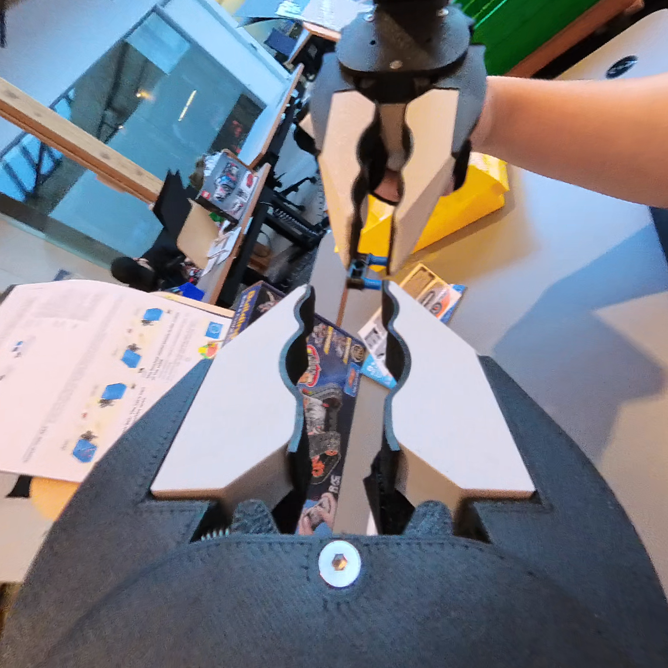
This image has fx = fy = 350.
Comparing the spot at (165, 91) and the spot at (441, 176), the smaller distance from the camera belongs to the spot at (441, 176).
Comparing the spot at (131, 274) and the spot at (652, 430), the smaller distance from the camera belongs to the spot at (652, 430).
Comparing the spot at (311, 76) and the spot at (176, 409), the smaller distance from the camera belongs to the spot at (176, 409).
The vector from the spot at (210, 251) to the spot at (441, 176) has a length of 2.18 meters.
